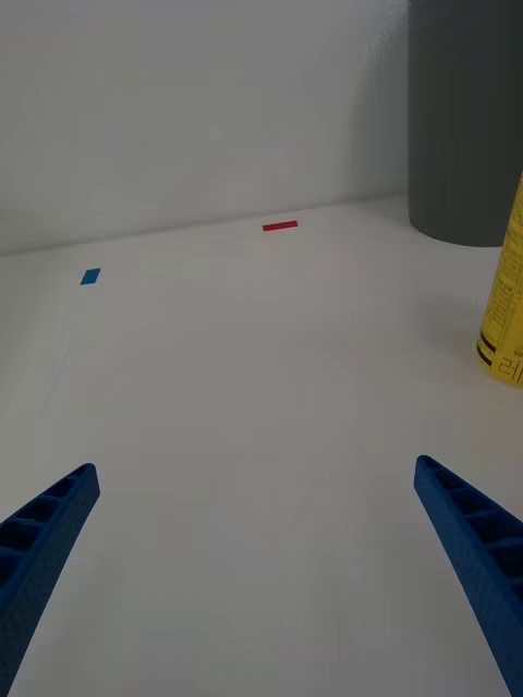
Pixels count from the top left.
how much deeper in the frame is the spot at <286, 172> than the spot at <366, 554>
In m, please. A rough figure will do.
0.33m.
how much deeper in the frame is the spot at <477, 242> than the spot at <378, 546>
In m, please. A rough figure will do.
0.23m.
how much deeper in the frame is the spot at <174, 134> than the spot at <442, 427>
In m, please. A rough figure will do.
0.23m.
the depth at the spot at <459, 638>, in m? A rough figure will do.
0.19m.
What distance is there between the spot at <459, 638> and the spot at <378, 546>, in m? A rough figure will do.
0.05m.
So how far is the spot at <366, 554> from the spot at <174, 134>, in m? A rough figure will do.
0.50m.
